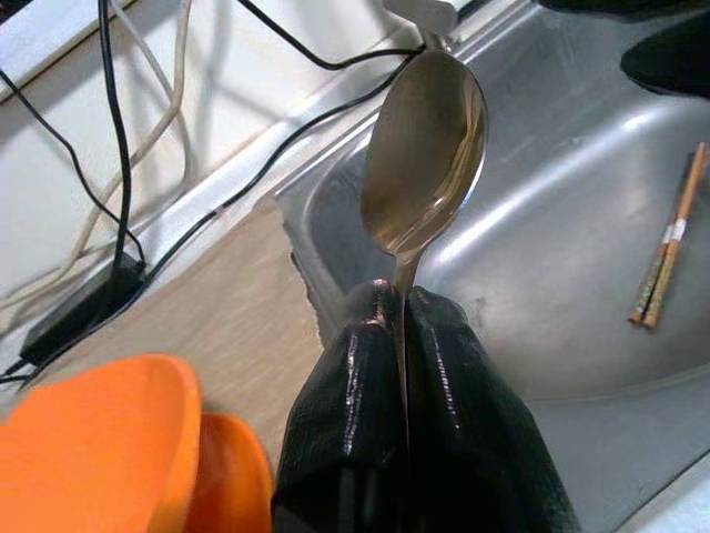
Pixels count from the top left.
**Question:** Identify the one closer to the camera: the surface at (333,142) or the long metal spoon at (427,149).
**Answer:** The long metal spoon at (427,149)

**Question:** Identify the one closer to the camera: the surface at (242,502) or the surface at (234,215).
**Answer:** The surface at (242,502)

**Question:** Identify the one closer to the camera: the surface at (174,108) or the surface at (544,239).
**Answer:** The surface at (174,108)

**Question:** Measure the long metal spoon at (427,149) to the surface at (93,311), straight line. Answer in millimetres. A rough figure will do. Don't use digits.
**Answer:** Four hundred forty-eight millimetres

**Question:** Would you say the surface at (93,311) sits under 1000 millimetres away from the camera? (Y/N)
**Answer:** Y

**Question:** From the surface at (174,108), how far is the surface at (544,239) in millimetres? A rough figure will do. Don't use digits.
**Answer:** Three hundred eighty-four millimetres

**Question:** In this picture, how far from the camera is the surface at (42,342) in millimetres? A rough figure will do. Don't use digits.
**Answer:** Four hundred forty-six millimetres

